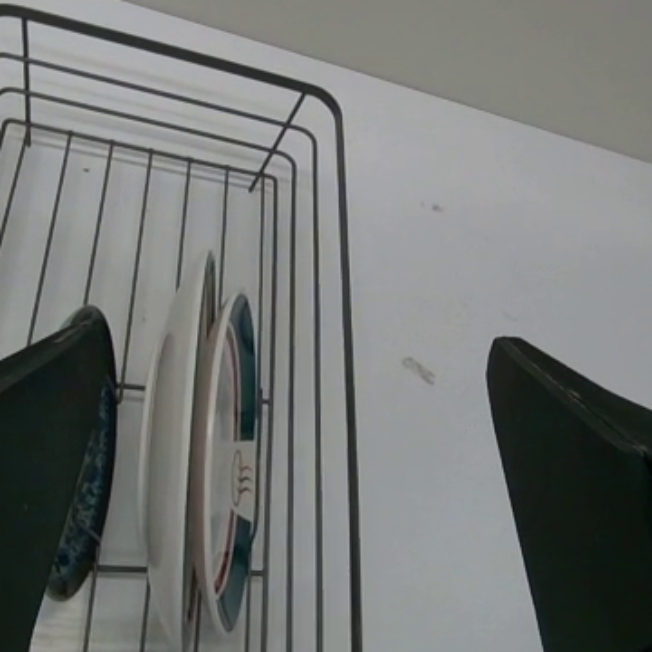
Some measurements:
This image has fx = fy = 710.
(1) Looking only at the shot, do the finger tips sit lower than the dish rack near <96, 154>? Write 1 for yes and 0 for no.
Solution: 1
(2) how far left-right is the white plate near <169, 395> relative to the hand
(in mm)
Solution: Left by 59 millimeters
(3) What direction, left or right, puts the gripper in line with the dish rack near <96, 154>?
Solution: Left
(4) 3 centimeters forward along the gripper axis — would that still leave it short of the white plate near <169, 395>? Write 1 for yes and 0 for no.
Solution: 1
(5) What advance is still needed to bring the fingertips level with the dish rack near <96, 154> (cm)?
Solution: 33.4 centimeters
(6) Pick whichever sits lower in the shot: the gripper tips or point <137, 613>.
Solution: Point <137, 613>
